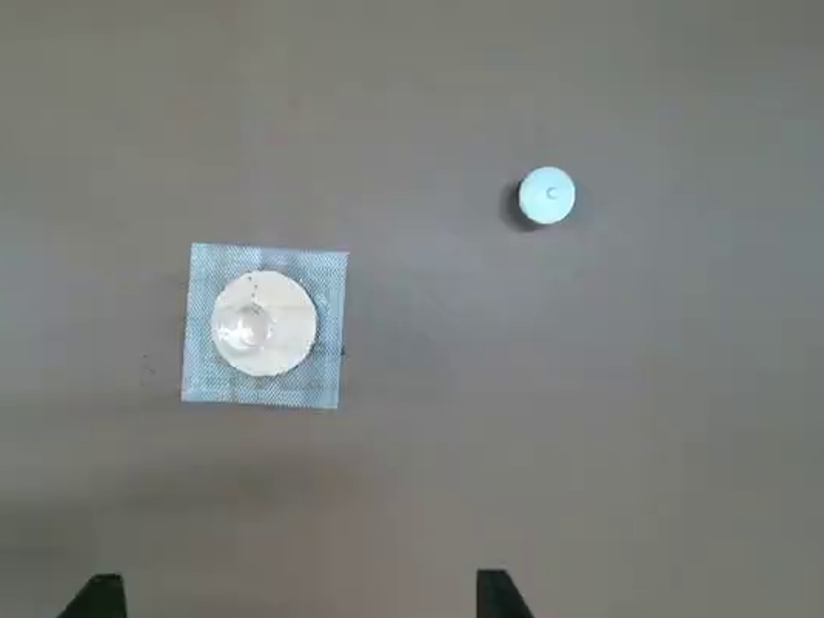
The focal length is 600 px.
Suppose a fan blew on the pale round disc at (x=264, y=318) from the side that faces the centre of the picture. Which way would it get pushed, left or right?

Left

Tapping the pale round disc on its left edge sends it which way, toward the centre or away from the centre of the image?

Toward the centre

